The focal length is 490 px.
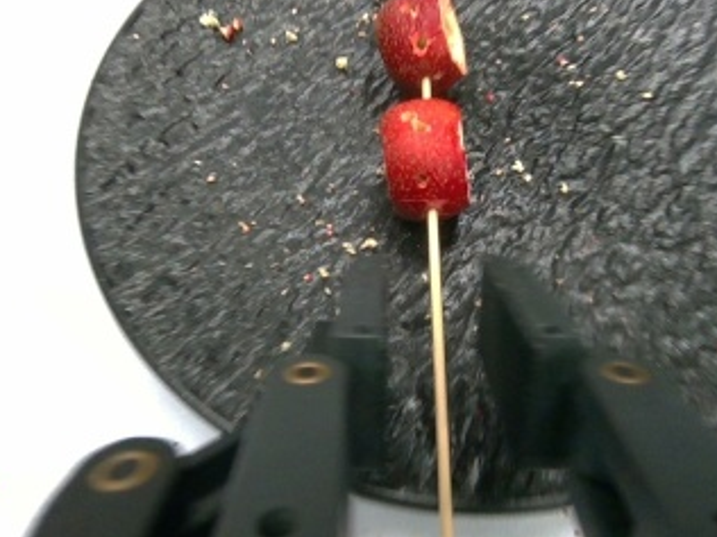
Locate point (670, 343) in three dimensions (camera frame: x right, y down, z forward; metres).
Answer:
(0.076, 0.018, 0.116)

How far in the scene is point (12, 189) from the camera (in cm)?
15.5

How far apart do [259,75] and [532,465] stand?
0.443 ft

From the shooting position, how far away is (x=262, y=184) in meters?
0.141

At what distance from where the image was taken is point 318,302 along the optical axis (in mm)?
125

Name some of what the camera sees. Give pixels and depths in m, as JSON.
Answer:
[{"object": "thin wooden skewer", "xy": [436, 370], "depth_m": 0.116}]

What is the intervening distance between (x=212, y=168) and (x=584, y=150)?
0.111 meters

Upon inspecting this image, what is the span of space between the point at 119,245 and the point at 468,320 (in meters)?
0.089

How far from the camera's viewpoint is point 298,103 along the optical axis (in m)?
0.154

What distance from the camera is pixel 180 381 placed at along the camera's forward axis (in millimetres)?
108

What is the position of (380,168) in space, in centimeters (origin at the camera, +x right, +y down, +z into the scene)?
(0.7, -3.0, 14.5)

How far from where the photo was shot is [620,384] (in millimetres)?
65

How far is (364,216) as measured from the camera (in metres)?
0.138

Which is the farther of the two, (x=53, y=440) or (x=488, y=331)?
(x=53, y=440)

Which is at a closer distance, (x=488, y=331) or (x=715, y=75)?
(x=488, y=331)

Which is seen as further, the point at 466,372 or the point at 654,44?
the point at 654,44

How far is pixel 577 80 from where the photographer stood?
15.8 centimetres
